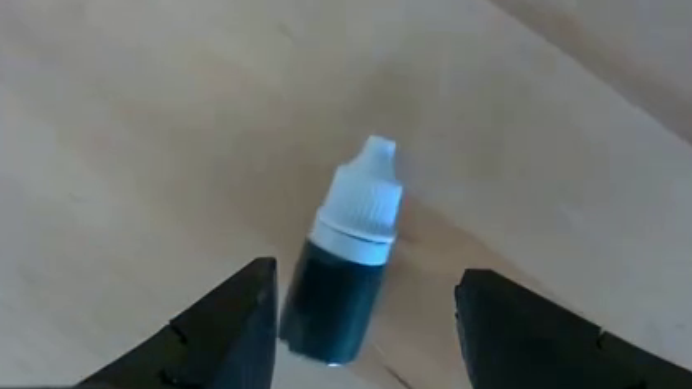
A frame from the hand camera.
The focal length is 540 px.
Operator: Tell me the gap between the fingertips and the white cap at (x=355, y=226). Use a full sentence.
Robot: Distance from the claw tips to the white cap at (x=355, y=226) is estimated at 0.013 m.
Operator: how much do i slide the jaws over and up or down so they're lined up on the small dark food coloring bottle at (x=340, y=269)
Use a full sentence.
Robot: The planar move that aligns the end effector with the small dark food coloring bottle at (x=340, y=269) is 0.007 m to the left and 0.002 m up.
